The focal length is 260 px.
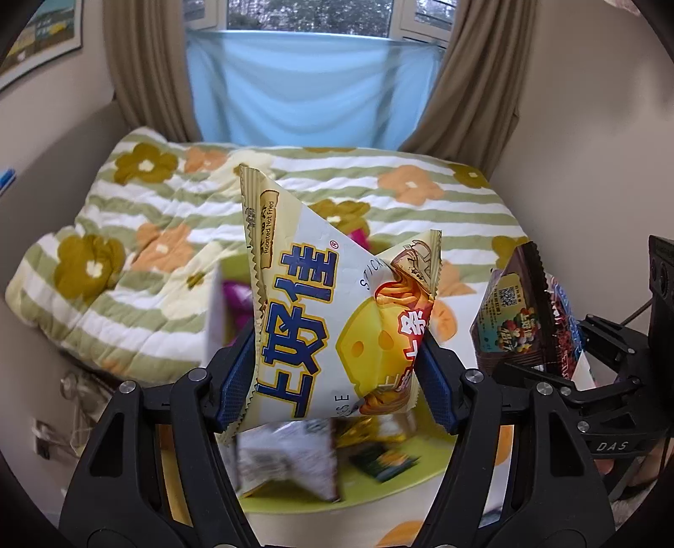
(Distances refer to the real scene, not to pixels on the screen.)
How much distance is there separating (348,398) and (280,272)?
0.157 feet

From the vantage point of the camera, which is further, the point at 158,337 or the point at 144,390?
the point at 158,337

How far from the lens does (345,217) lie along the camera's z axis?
0.810m

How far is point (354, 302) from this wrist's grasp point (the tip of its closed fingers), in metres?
0.052

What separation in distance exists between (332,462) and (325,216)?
705 mm

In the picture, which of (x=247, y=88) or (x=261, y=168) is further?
(x=247, y=88)

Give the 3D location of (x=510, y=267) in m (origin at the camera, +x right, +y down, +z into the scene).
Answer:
(0.102, 0.005, 0.127)

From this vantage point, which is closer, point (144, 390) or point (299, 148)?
point (144, 390)

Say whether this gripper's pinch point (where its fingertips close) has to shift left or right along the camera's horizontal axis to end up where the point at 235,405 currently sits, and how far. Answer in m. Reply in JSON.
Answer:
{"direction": "left", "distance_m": 0.031}

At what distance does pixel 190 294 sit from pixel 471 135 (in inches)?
56.84

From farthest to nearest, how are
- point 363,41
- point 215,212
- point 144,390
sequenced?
point 363,41 > point 215,212 > point 144,390

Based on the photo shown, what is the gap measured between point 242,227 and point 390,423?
67.1cm

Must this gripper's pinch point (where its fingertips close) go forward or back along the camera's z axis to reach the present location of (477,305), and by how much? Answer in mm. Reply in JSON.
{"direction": "forward", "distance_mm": 304}

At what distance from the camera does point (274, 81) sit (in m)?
1.039

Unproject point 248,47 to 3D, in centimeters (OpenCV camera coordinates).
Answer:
(-41.8, -101.9, 87.7)

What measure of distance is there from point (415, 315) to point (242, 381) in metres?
0.065

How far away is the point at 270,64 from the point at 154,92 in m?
0.583

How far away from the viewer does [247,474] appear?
0.161m

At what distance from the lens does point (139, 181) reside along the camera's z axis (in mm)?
717

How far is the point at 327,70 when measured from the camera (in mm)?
1024

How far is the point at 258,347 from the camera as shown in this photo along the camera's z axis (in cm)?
7.9

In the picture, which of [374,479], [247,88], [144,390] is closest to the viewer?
[144,390]

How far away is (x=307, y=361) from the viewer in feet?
0.253

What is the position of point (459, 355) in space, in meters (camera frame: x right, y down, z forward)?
(0.197, 0.154, 0.360)

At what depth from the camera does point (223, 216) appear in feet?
2.562

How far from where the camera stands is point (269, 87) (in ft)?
3.481

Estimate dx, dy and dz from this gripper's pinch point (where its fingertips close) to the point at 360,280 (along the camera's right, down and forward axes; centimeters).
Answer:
(0.9, -2.8, -4.3)
